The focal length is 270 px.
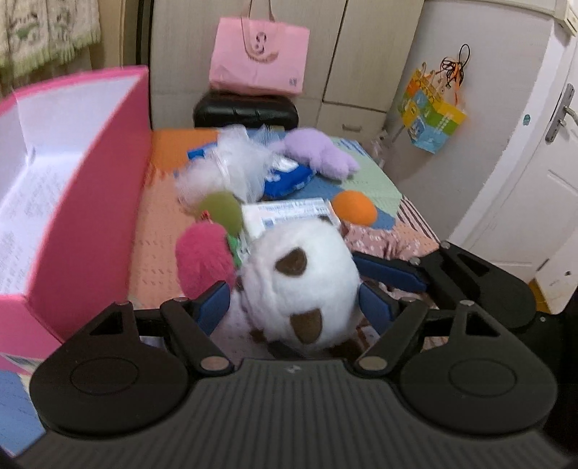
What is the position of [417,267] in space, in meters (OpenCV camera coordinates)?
(0.077, 0.028, 0.151)

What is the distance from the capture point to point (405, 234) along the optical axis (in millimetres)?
280

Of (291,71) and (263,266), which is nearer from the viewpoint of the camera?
(263,266)

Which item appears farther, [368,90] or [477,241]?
[368,90]

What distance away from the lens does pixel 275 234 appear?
0.147 meters

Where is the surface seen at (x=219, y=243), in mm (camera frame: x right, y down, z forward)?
(-44, 13, 158)

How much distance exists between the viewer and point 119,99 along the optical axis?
0.241 metres

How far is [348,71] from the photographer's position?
38.07 inches

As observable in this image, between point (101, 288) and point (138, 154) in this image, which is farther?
point (138, 154)

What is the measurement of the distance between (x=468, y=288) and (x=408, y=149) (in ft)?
3.388

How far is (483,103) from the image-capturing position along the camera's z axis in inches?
24.26

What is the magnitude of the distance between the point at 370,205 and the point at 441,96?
27.36 inches

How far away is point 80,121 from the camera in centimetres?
23.6

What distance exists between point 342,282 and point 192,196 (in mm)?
146

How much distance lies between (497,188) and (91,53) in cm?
158.9

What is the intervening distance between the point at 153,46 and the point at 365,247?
100.1 cm

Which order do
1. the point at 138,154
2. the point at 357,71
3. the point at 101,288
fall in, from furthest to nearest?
the point at 357,71, the point at 138,154, the point at 101,288

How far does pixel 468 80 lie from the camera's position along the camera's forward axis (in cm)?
66.3

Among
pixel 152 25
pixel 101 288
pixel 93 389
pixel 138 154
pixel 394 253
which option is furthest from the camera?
pixel 152 25

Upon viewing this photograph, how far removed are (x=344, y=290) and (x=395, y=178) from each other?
111.3 centimetres

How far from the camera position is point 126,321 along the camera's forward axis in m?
0.072

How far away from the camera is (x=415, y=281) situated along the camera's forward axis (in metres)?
0.149

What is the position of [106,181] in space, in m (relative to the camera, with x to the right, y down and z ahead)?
(-0.117, -0.026, 0.139)
